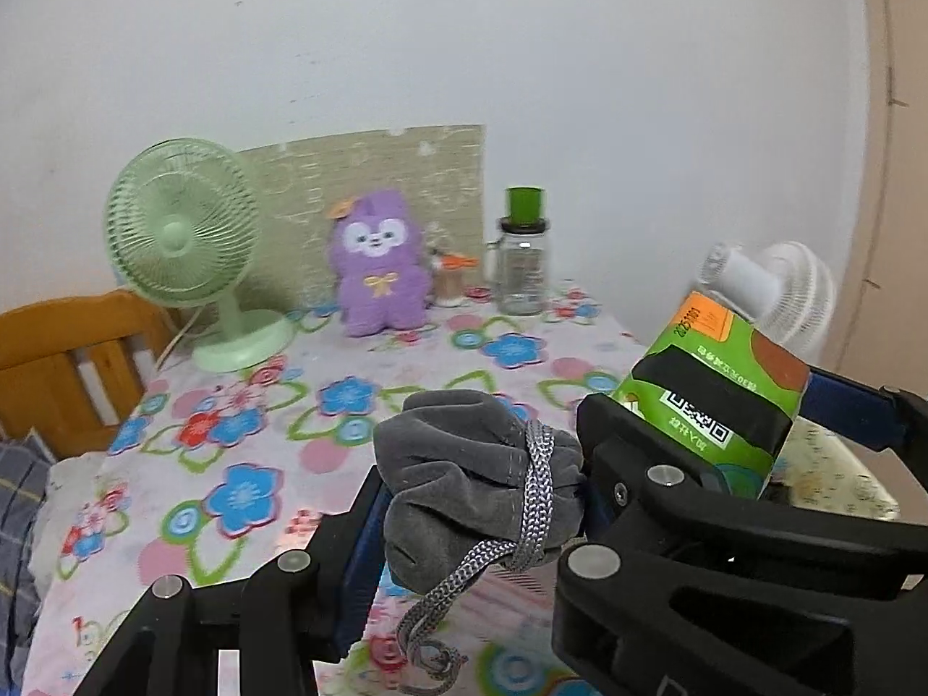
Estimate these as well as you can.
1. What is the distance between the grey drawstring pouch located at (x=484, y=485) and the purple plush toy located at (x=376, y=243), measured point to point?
~56.4 cm
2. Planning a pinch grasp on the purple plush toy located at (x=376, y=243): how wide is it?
12.8 cm
